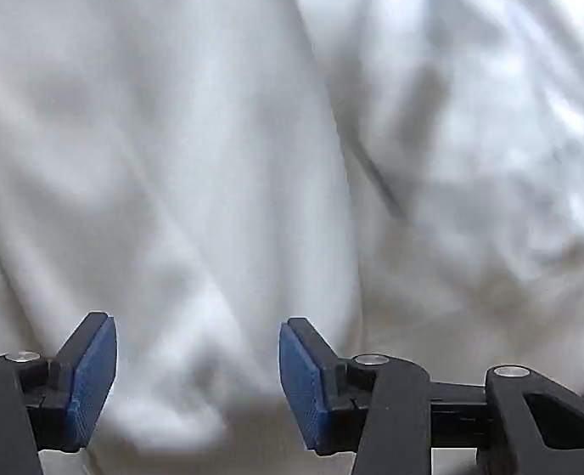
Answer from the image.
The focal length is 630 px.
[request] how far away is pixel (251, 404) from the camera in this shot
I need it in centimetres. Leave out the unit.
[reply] 20.7
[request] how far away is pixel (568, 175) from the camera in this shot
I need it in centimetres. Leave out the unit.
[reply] 33.7
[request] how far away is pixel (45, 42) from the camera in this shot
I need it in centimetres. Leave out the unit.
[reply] 21.4
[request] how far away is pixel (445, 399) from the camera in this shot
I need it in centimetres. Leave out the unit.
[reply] 9.9
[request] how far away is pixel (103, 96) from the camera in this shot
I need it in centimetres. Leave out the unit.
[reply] 21.8
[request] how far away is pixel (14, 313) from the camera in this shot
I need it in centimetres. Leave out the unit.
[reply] 18.6
